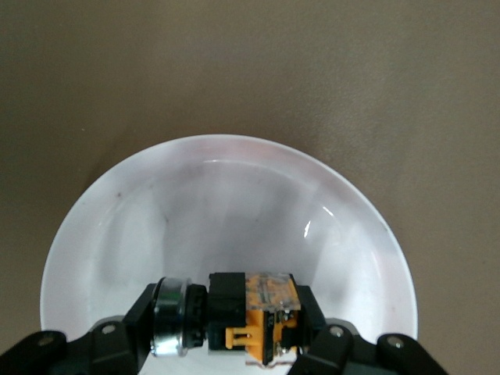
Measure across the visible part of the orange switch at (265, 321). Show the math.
Actual size ≈ 4.1 cm
Edge pixels: (252, 357), (283, 273)
Apparent size = √((283 - 252)² + (357 - 273)²) = 90 px
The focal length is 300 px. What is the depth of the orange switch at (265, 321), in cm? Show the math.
Distance from the camera = focal length · actual size / apparent size = 300 · 4.1 / 90 = 13.7 cm
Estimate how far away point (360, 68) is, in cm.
14.8
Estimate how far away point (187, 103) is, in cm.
15.5
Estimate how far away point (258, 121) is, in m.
0.154
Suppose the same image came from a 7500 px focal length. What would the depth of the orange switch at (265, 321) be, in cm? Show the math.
Distance from the camera = focal length · actual size / apparent size = 7500 · 4.1 / 90 = 341.7 cm
